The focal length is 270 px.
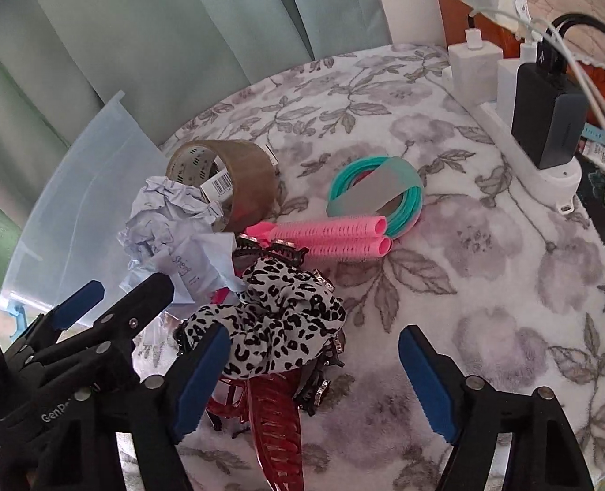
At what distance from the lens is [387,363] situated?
0.141 metres

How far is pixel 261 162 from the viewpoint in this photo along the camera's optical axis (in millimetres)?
214

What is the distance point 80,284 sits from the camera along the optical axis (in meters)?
0.200

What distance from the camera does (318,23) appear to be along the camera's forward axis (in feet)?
0.988

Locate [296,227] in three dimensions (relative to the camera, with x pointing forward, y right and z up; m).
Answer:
(0.178, -0.004, 0.012)

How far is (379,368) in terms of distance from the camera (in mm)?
141

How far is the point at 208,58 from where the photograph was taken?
0.346 m

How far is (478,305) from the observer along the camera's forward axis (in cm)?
13.3

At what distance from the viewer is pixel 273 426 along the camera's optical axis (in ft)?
0.364

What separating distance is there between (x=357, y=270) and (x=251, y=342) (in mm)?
88

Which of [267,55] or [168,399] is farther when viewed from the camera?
[267,55]

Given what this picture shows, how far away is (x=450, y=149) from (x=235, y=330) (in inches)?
8.34

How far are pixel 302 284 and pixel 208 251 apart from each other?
0.055 meters

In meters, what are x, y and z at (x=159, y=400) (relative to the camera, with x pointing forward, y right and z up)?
(0.062, -0.043, -0.045)

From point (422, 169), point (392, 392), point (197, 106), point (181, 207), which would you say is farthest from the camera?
point (197, 106)

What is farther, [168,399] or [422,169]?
[422,169]

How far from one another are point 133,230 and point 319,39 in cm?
38.2

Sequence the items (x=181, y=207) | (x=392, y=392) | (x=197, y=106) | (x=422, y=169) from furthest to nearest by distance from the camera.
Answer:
(x=197, y=106) → (x=422, y=169) → (x=181, y=207) → (x=392, y=392)

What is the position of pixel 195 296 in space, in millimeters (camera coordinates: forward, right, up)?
(146, -62, -29)

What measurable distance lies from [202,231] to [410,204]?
12.9cm

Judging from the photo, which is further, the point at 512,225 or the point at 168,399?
the point at 512,225

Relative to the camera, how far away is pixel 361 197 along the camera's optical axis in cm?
17.6

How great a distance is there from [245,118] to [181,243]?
29.3 centimetres
